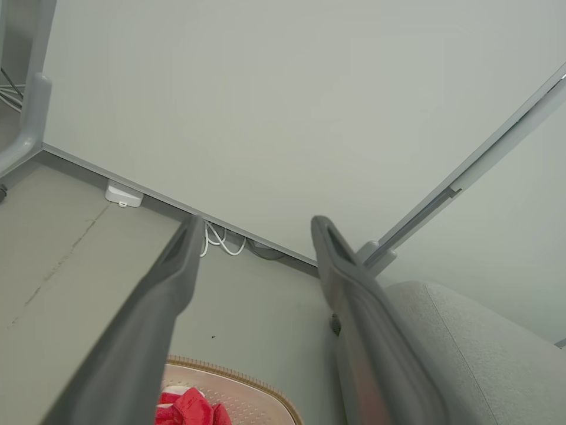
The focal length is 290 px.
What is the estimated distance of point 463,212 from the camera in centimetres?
85.4

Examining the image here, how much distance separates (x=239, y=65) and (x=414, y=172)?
0.511 metres

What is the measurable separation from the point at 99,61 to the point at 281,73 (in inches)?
14.94

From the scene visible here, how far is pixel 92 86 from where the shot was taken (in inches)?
23.03

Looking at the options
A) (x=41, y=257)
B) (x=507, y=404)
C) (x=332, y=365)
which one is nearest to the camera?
(x=507, y=404)

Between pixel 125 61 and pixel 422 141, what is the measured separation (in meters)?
0.698

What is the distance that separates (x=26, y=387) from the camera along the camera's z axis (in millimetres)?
402

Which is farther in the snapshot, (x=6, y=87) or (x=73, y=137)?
(x=6, y=87)

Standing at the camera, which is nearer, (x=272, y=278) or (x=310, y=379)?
(x=310, y=379)

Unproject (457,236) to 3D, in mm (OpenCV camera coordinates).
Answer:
(535, 75, 909)

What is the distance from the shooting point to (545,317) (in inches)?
46.84

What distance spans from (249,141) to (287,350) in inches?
20.68

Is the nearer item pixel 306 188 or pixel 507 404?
pixel 507 404

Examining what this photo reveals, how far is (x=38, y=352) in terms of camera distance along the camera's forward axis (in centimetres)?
43.9

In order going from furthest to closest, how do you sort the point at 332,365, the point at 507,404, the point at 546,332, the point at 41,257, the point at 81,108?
the point at 546,332 → the point at 332,365 → the point at 81,108 → the point at 41,257 → the point at 507,404

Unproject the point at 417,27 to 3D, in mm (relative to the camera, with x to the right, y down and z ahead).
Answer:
(268, -369, 567)

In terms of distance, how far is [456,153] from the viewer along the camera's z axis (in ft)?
2.443

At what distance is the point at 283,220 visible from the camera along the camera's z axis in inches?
32.87

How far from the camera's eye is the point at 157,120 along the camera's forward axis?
63.8cm

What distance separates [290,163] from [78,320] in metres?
0.557

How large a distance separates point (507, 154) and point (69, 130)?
1.084 meters

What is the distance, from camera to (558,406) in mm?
485

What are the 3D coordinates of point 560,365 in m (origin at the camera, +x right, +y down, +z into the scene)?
(0.621, 0.342, 0.649)
